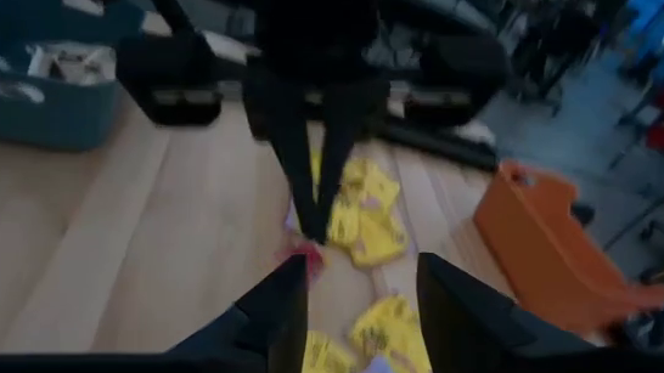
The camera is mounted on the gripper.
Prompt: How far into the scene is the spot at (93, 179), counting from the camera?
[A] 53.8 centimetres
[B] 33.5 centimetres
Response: [B]

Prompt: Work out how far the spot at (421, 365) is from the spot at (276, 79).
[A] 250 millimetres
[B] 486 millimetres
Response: [A]

